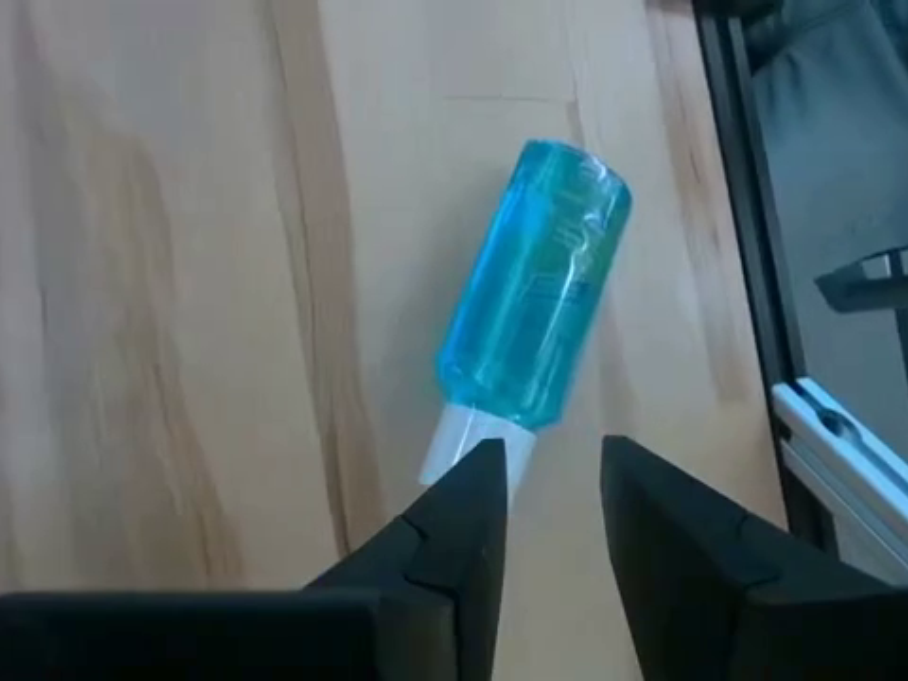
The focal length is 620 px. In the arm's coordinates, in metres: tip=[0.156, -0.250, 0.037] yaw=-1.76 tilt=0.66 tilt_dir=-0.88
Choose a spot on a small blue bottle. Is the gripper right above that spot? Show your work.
Small blue bottle: pixel (530, 299)
Spot straight below the gripper: (462, 448)
Offset right in the image ~ 0.008 m
Offset up in the image ~ 0.034 m
Image right, in the arm's axes = (cos(yaw), sin(yaw)) = (cos(-1.76), sin(-1.76)) = (-0.188, -0.982)
Image up, in the arm's axes = (-sin(yaw), cos(yaw)) = (0.982, -0.188)
Move = offset right * image right + offset up * image up = 0.008 * (-0.188, -0.982) + 0.034 * (0.982, -0.188) = (0.032, -0.014) m
Goal = tip + move = (0.156, -0.250) + (0.032, -0.014) = (0.188, -0.264) m
Distance to move = sqrt(0.032**2 + (-0.014)**2) = 0.035 m
Lined up (within 0.02 m)? 0.035 >= 0.02, so no
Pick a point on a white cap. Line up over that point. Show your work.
White cap: pixel (468, 426)
Spot straight below the gripper: (462, 448)
Offset right in the image ~ -0.005 m
Offset up in the image ~ 0.005 m
Image right, in the arm's axes = (cos(yaw), sin(yaw)) = (cos(-1.76), sin(-1.76)) = (-0.188, -0.982)
Image up, in the arm's axes = (-sin(yaw), cos(yaw)) = (0.982, -0.188)
Move = offset right * image right + offset up * image up = -0.005 * (-0.188, -0.982) + 0.005 * (0.982, -0.188) = (0.006, 0.004) m
Goal = tip + move = (0.156, -0.250) + (0.006, 0.004) = (0.162, -0.246) m
Distance to move = sqrt(0.006**2 + 0.004**2) = 0.007 m
Lined up before the move (within 0.02 m)? 0.007 < 0.02, so yes
